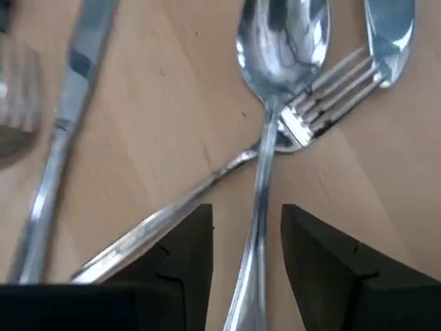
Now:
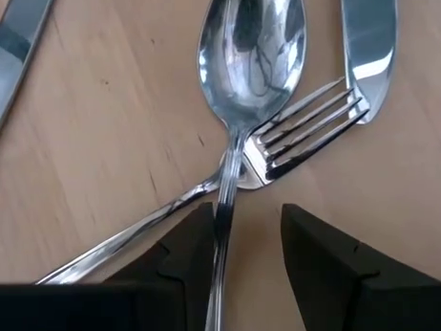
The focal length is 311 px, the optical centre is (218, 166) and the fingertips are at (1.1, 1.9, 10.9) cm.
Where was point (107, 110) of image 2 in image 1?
[164, 98]
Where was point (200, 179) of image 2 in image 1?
[244, 148]
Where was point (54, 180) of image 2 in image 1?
[126, 159]
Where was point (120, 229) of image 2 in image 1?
[178, 197]
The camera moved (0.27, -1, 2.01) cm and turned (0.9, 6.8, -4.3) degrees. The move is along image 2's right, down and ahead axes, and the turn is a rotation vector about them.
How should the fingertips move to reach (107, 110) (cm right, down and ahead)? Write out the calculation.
Same point in image 1: (164, 98)
Lens distortion: small
Corrected for the turn = (164, 98) rotated by (-0.9, -6.8, 4.3) degrees = (131, 96)
Parallax in x = 131 − 107 = 24 px
Pixels from centre = 131 − 218 = -87 px
Depth = (focal length × move right − pixels from centre × move ahead) / parallax = (311 × 0.27 − (-87) × 2.01) / 24 = (83.97 − (-174.87)) / 24 = 258.84 / 24 = 10.8 cm
Right of the camera = (x − centre x) × depth / focal length = (107 − 218) × 10.8 / 311 = -3.9 cm
Down from the camera = (y − centre y) × depth / focal length = (110 − 166) × 10.8 / 311 = -1.9 cm
From the fingertips = (right, down, depth) − fingertips = (-3.9, -1.9, 10.8) − (1.1, 1.9, 10.9) = (-5.0, -3.8, -0.1) cm
Between the fingers? no
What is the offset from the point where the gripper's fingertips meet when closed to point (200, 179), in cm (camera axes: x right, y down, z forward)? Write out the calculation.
Same point in image 1: (244, 148)
Lens distortion: small
Corrected for the turn = (244, 148) rotated by (-0.9, -6.8, 4.3) degrees = (208, 154)
Parallax in y = 154 − 179 = -25 px
Pixels from centre = 154 − 166 = -12 px
Depth = (focal length × move down − pixels from centre × move ahead) / parallax = (311 × (-1) − (-12) × 2.01) / (-25) = (-311 − (-24.12)) / (-25) = -286.88 / (-25) = 11.5 cm
Right of the camera = (x − centre x) × depth / focal length = (200 − 218) × 11.5 / 311 = -0.7 cm
Down from the camera = (y − centre y) × depth / focal length = (179 − 166) × 11.5 / 311 = 0.5 cm
From the fingertips = (right, down, depth) − fingertips = (-0.7, 0.5, 11.5) − (1.1, 1.9, 10.9) = (-1.8, -1.4, 0.6) cm
Between the fingers? maybe
